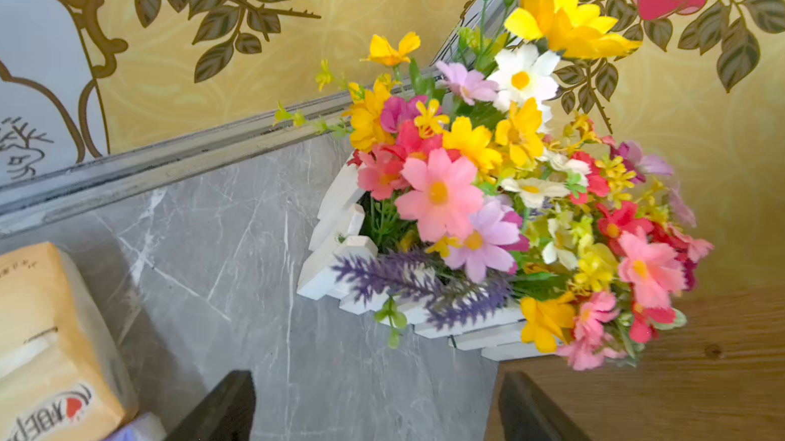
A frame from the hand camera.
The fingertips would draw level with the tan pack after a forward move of 0.03 m.
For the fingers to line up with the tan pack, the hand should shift 0.15 m left.
